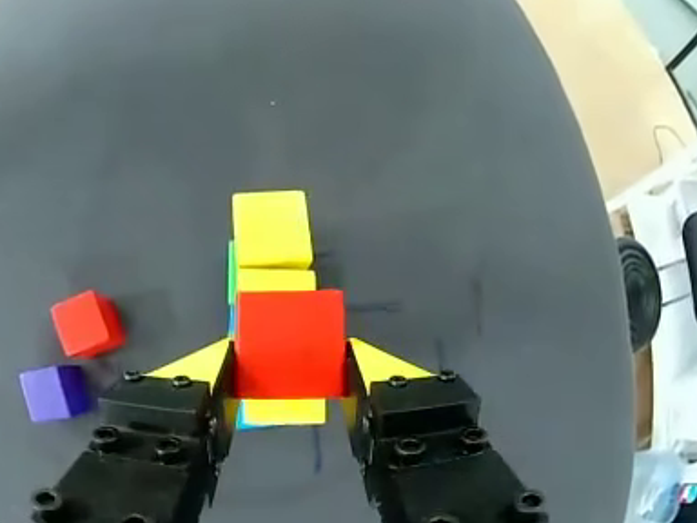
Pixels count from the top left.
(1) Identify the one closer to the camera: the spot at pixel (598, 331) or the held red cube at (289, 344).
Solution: held red cube at (289, 344)
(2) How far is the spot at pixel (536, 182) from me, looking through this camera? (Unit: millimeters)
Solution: 301
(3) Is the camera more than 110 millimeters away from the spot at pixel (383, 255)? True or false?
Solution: true
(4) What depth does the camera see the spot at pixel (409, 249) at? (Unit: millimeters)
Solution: 257
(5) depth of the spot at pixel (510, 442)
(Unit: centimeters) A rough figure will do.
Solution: 24
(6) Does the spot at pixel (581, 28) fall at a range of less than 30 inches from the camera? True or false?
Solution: false
